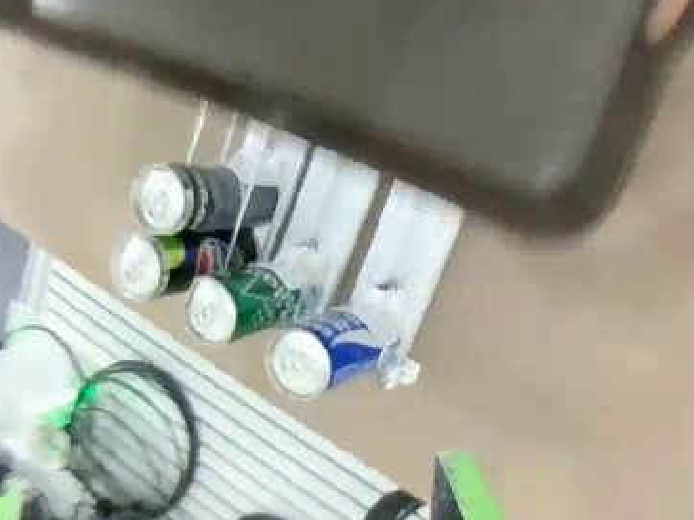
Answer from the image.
Exceeds 1 in in width: the can near (174, 197)? -> Yep
